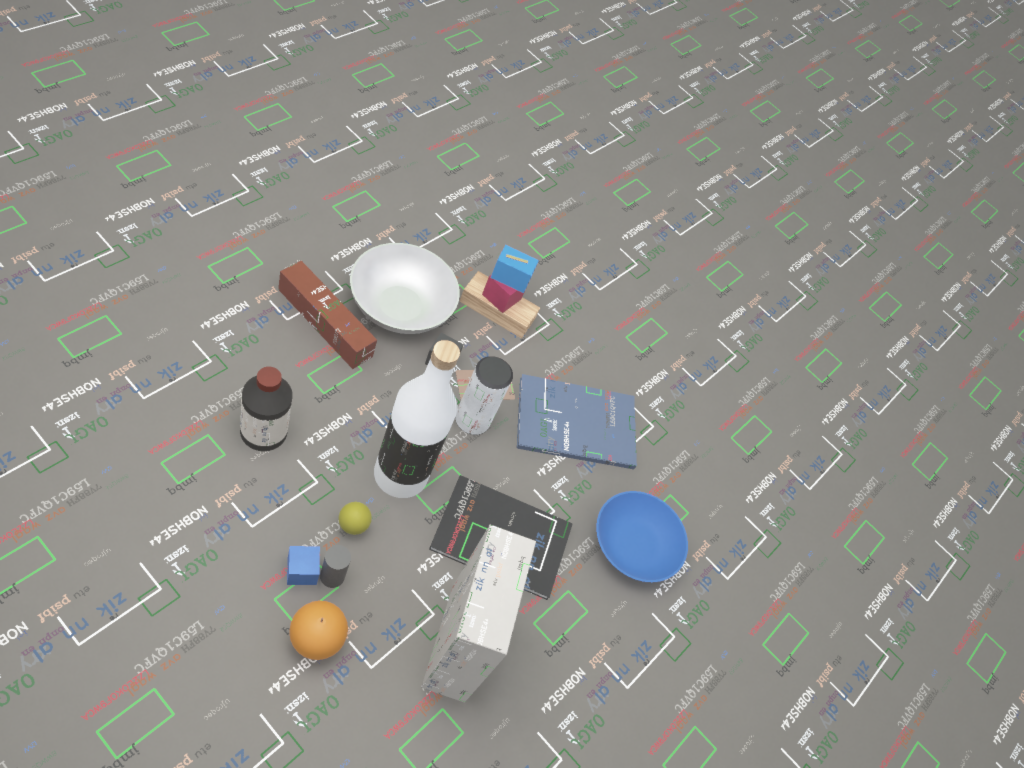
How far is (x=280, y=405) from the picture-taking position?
116.2cm

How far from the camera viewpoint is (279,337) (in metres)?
1.339

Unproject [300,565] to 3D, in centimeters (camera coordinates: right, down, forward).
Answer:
(-26.0, 22.3, 112.7)

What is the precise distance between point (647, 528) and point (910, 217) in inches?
40.46

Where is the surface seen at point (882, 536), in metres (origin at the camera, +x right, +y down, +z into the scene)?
(0.582, 0.239, 1.441)

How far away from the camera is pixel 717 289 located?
1.642m

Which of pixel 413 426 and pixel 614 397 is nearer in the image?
pixel 413 426

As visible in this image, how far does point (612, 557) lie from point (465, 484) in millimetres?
229

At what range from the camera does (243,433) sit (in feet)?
3.999

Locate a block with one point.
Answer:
(507,319)

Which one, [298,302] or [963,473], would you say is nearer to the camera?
[298,302]

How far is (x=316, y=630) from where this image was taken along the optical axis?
1064 mm

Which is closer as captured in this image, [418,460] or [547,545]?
[418,460]

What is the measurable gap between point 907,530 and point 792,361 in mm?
335

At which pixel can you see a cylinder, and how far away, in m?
[335, 566], 1.110 m

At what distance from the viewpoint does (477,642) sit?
966 mm

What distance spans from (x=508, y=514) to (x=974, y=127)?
162.8 centimetres

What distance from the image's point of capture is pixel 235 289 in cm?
136.4

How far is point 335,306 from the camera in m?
1.339
